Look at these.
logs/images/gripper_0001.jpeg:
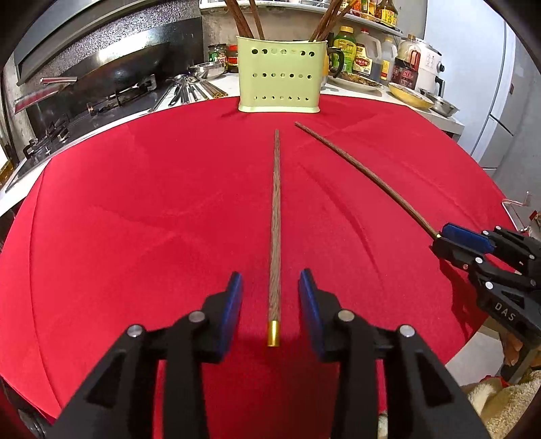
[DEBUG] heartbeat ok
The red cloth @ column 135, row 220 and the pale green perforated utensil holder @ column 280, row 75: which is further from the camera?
pale green perforated utensil holder
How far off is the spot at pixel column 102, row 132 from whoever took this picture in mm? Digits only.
308
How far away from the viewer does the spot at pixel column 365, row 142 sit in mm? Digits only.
255
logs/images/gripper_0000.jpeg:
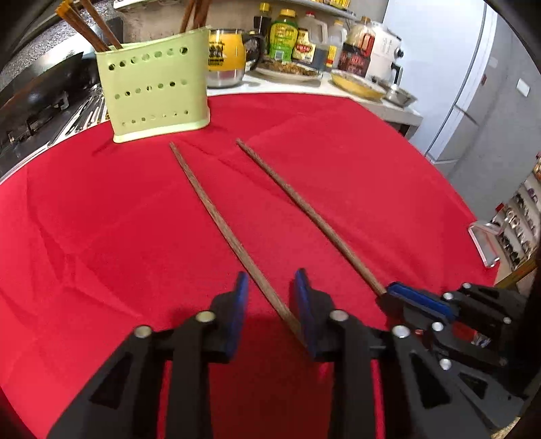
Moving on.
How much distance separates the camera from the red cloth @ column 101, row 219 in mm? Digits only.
141
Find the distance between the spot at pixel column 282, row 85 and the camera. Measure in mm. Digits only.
399
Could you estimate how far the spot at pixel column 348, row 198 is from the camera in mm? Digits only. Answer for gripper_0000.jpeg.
194
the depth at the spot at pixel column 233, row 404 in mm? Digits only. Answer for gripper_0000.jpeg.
86
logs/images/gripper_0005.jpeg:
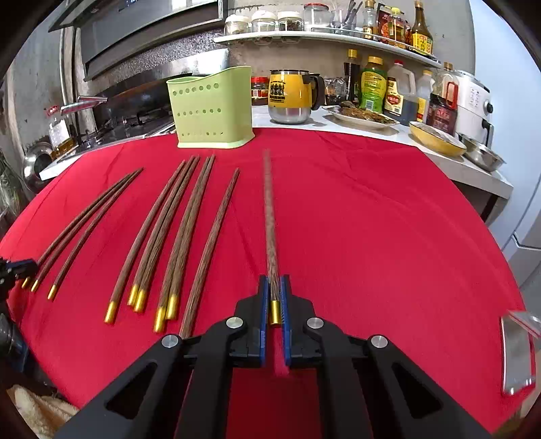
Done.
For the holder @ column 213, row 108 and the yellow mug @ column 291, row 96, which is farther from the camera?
yellow mug
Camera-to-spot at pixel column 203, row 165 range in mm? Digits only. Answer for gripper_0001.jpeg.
209
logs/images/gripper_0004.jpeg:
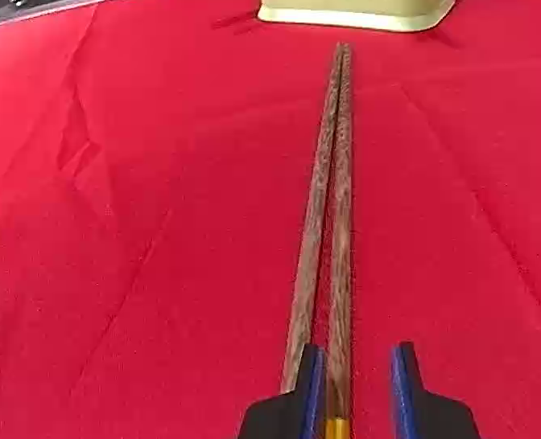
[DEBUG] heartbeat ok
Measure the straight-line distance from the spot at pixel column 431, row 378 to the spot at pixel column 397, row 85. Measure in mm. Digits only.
170
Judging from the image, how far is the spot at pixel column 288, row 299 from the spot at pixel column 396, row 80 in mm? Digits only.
152
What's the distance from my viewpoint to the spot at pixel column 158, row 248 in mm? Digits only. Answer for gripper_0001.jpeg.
144
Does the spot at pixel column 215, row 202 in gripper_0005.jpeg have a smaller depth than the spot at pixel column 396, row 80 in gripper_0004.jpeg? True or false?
True.
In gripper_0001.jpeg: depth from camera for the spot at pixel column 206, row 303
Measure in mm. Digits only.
87
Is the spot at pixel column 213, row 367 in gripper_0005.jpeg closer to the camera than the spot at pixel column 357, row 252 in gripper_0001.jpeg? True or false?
True.
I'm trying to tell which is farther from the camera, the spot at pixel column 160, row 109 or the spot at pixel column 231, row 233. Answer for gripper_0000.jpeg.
spot at pixel column 160, row 109
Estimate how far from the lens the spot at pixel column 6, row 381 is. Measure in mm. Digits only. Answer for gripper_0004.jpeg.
165
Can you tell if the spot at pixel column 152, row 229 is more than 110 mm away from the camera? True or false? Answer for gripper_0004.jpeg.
True.
